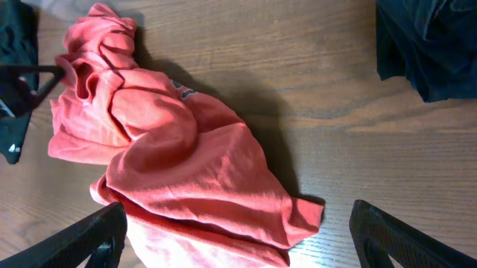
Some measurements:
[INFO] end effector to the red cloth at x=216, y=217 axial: 3.7 in.
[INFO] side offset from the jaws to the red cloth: Left: 0.7 in.
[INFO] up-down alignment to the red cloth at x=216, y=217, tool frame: Down: 3.4 in.
